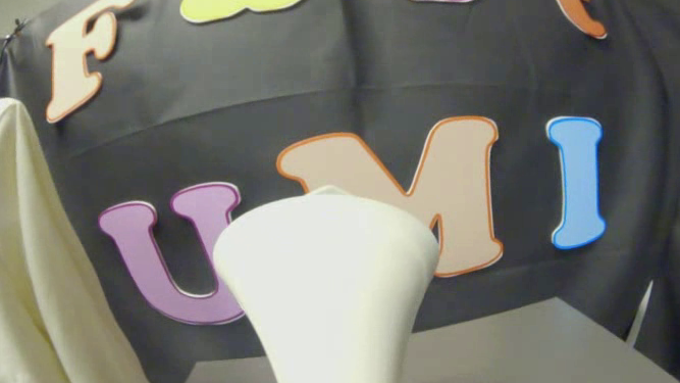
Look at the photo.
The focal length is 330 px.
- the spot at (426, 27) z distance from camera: 0.490 m
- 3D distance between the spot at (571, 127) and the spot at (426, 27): 0.336 m
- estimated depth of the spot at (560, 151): 0.509 m
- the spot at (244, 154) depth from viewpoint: 0.504 m
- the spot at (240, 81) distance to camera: 0.494 m
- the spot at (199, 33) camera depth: 0.484 m
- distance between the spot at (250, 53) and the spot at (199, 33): 0.123 m
